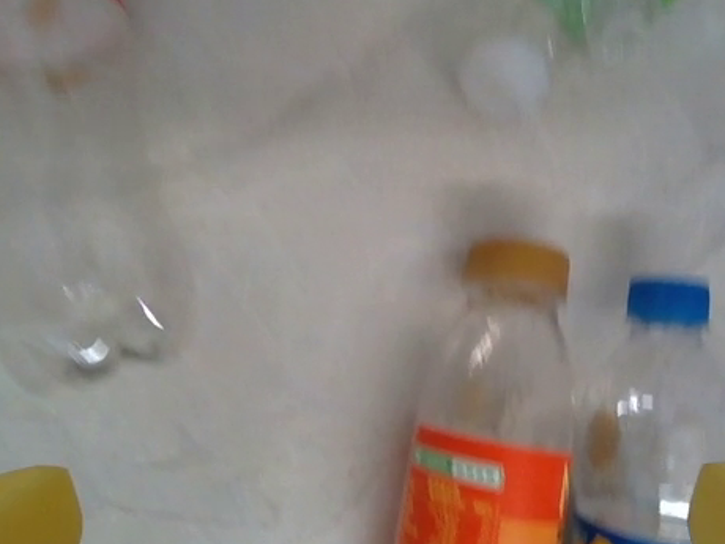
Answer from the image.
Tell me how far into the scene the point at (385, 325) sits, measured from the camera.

25.5 centimetres.

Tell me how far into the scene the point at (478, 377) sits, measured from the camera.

22.1 centimetres.

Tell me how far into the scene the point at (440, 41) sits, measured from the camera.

26.4 centimetres.

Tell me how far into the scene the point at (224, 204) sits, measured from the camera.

24.5 centimetres.

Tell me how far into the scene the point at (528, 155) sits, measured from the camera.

27.0 centimetres.

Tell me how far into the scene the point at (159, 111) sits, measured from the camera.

24.2 centimetres.

